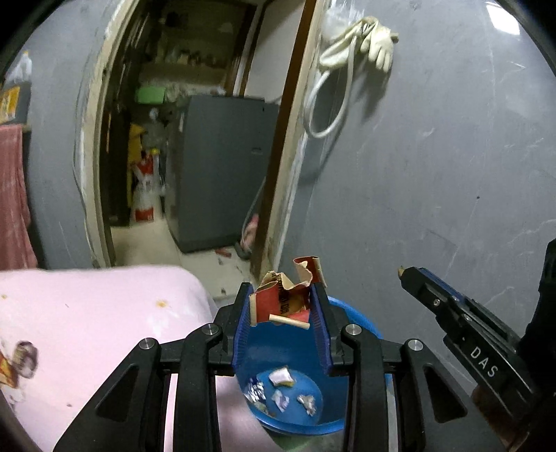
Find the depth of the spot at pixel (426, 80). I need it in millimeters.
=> Its depth is about 387mm.
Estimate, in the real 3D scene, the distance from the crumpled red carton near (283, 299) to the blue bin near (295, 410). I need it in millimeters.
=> 463mm
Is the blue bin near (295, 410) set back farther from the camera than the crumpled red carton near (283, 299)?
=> yes
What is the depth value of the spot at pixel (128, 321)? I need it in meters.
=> About 0.164m from the camera.
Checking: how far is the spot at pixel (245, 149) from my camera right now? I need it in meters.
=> Roughly 1.028m.
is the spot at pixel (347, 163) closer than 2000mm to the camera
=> yes
